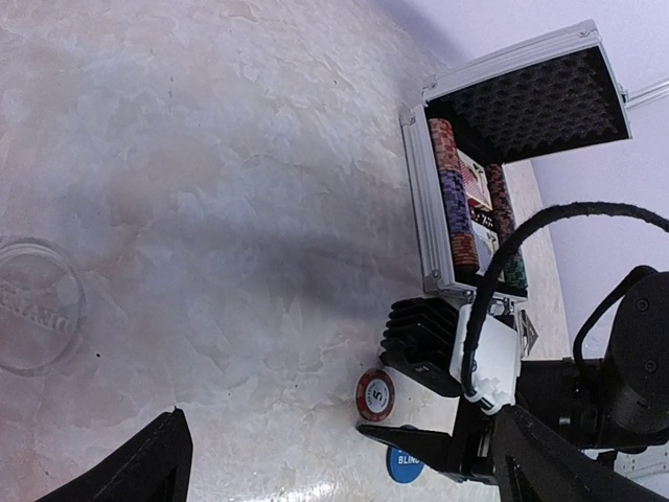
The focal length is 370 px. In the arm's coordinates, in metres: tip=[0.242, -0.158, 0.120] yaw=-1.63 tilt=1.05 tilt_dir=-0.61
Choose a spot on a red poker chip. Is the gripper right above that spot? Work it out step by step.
Red poker chip: pixel (374, 392)
Where the gripper would land: (193, 410)
Offset right in the image ≈ 0.138 m
Offset up in the image ≈ 0.010 m
Image right, in the arm's axes = (cos(yaw), sin(yaw)) = (cos(-1.63), sin(-1.63)) = (-0.059, -0.998)
Image up, in the arm's axes = (-sin(yaw), cos(yaw)) = (0.998, -0.059)
Move = offset right · image right + offset up · image up = 0.138 · (-0.059, -0.998) + 0.010 · (0.998, -0.059) = (0.002, -0.138) m
Target = tip + move = (0.242, -0.158) + (0.002, -0.138) = (0.244, -0.296) m
Distance to move = √(0.002² + (-0.138)²) = 0.138 m
Lined up (within 0.02 m)? 0.138 ≥ 0.02, so no
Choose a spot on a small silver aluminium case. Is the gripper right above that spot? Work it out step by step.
Small silver aluminium case: pixel (535, 67)
Where the gripper would land: (193, 410)
Offset right in the image ≈ 0.220 m
Offset up in the image ≈ 0.288 m
Image right, in the arm's axes = (cos(yaw), sin(yaw)) = (cos(-1.63), sin(-1.63)) = (-0.059, -0.998)
Image up, in the arm's axes = (-sin(yaw), cos(yaw)) = (0.998, -0.059)
Move = offset right · image right + offset up · image up = 0.220 · (-0.059, -0.998) + 0.288 · (0.998, -0.059) = (0.274, -0.237) m
Target = tip + move = (0.242, -0.158) + (0.274, -0.237) = (0.516, -0.395) m
Distance to move = √(0.274² + (-0.237)²) = 0.362 m
Lined up (within 0.02 m)? 0.362 ≥ 0.02, so no
